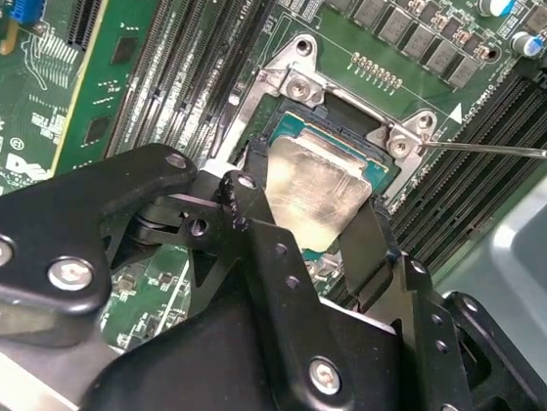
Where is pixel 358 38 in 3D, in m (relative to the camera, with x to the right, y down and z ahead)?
(0.030, -0.059, 0.136)

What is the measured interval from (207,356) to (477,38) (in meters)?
0.139

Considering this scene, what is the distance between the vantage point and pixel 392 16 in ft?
0.418

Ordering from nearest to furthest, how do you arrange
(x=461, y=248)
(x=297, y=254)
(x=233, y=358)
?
(x=233, y=358), (x=297, y=254), (x=461, y=248)

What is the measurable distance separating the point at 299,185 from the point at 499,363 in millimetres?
84

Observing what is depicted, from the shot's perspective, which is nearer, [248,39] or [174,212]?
[174,212]

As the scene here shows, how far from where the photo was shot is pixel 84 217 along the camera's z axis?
73mm

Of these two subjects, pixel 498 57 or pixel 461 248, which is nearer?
pixel 498 57

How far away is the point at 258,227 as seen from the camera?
0.092 meters

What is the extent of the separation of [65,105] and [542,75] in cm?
17.4

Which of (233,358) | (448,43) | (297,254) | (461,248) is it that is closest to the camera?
(233,358)

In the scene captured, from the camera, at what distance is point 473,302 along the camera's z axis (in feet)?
0.365

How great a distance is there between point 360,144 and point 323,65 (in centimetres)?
3.3

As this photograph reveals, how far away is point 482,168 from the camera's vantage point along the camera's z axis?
0.161 m

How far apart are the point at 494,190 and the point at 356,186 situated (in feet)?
0.229

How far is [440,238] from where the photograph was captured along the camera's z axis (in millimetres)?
179

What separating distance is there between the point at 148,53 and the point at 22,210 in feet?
0.290

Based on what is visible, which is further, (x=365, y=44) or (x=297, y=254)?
(x=365, y=44)

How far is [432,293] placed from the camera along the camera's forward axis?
111mm

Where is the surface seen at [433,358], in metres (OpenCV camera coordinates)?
(0.033, 0.032, 0.078)

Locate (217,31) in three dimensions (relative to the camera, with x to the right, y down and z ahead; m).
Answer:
(-0.019, -0.060, 0.135)

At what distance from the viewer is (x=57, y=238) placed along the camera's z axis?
6.6cm

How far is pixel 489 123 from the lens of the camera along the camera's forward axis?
15.1 cm
